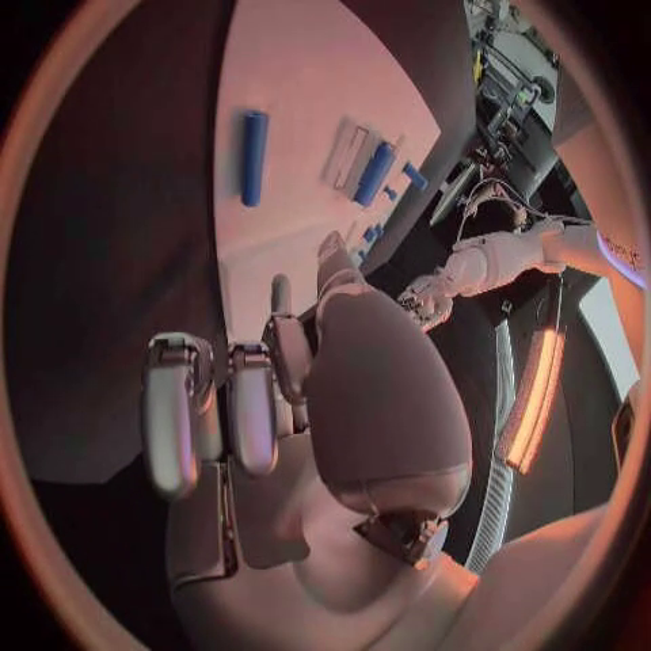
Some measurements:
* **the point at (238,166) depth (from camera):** 9.7 cm.
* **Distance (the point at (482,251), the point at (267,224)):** 45.3 cm.
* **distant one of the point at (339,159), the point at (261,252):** The point at (261,252).
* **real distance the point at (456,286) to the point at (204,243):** 45.6 cm.
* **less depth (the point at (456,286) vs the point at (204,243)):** The point at (204,243).
